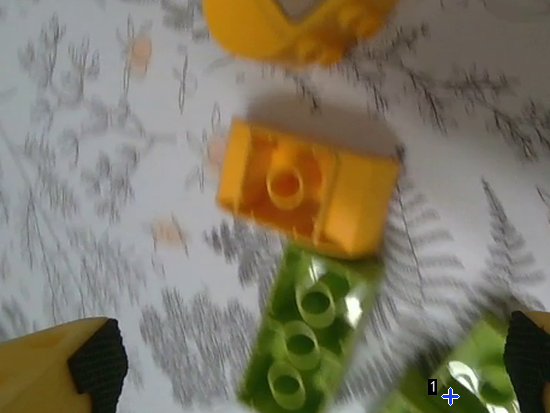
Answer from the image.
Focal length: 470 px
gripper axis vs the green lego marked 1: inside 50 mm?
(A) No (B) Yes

(A)

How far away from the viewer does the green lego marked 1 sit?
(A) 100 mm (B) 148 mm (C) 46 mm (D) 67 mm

(B)

